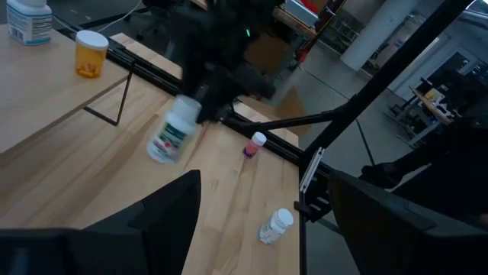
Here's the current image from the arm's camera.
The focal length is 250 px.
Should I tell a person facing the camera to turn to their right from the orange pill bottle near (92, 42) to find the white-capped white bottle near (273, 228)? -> No
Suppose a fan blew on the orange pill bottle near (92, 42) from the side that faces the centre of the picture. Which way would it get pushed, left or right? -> Left
